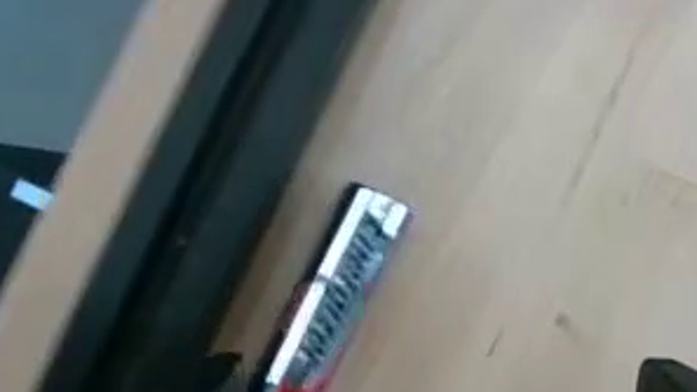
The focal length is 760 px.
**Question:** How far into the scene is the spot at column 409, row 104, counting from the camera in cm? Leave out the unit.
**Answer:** 13.7

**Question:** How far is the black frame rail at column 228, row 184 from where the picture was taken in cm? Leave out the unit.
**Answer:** 12.2

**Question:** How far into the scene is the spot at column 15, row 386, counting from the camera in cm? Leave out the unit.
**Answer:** 11.8

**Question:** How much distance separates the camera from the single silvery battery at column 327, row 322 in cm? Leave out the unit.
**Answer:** 12.5

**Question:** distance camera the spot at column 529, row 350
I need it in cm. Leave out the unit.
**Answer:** 13.2

